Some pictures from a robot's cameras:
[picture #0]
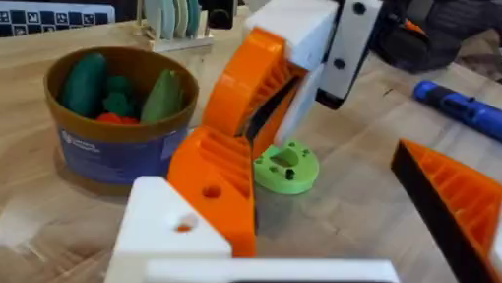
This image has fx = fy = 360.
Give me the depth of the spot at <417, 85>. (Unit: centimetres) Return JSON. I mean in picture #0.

{"result_cm": 67.2}

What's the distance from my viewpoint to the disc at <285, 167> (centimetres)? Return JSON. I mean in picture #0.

{"result_cm": 40.3}

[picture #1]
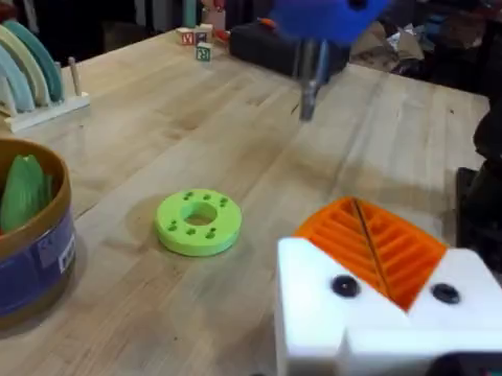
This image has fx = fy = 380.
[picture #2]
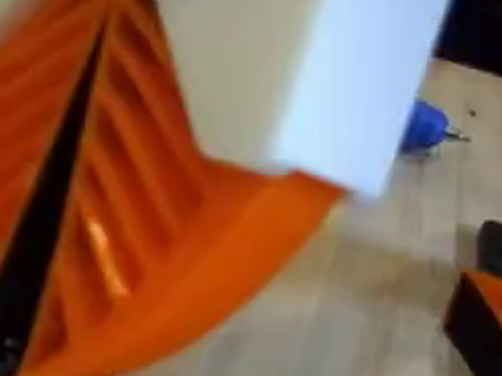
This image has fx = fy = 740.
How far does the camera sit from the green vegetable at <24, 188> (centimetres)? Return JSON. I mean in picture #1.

{"result_cm": 28.8}

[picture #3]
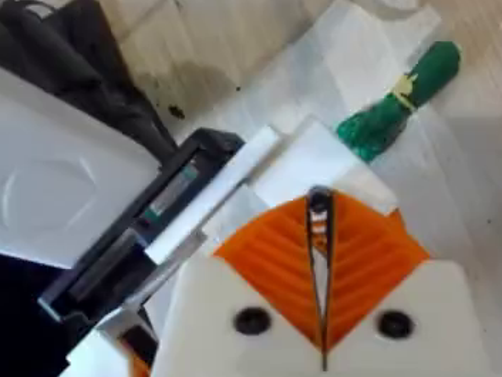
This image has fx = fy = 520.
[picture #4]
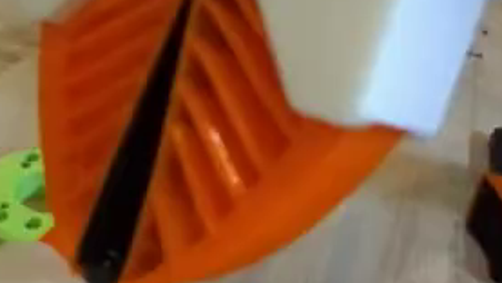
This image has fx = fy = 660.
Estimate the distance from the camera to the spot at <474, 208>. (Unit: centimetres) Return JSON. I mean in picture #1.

{"result_cm": 44.8}

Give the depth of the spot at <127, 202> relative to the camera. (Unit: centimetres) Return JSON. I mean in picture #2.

{"result_cm": 13.6}

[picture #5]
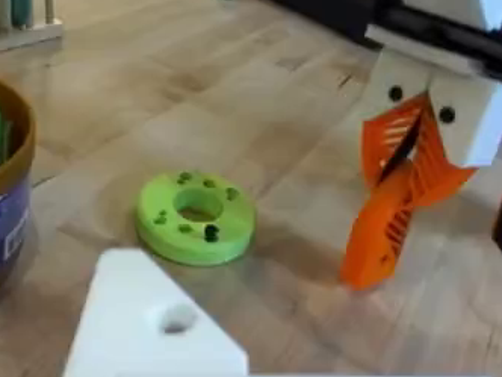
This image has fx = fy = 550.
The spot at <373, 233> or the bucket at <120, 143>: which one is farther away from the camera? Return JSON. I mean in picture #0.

{"result": "spot at <373, 233>"}

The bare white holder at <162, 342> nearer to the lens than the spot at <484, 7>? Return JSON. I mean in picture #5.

{"result": true}

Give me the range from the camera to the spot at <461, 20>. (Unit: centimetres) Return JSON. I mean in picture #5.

{"result_cm": 29.3}

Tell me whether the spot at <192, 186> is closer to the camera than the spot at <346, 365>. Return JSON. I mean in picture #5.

{"result": false}

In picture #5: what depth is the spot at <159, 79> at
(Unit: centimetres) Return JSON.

{"result_cm": 58.6}

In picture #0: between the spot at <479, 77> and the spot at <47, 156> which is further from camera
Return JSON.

{"result": "spot at <479, 77>"}

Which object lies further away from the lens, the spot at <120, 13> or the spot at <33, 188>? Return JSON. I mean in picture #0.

{"result": "spot at <120, 13>"}

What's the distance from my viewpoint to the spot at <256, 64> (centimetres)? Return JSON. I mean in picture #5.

{"result_cm": 67.2}

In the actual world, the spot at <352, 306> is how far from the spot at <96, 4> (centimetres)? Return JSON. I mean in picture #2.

{"result_cm": 37.0}

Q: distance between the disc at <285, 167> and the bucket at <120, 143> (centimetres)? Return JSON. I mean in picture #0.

{"result_cm": 18.9}

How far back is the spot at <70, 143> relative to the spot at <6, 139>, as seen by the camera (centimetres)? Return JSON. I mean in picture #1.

{"result_cm": 18.5}

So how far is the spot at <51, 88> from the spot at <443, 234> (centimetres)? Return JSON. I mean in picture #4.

{"result_cm": 36.8}

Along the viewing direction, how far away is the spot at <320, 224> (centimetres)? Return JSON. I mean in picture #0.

{"result_cm": 38.0}

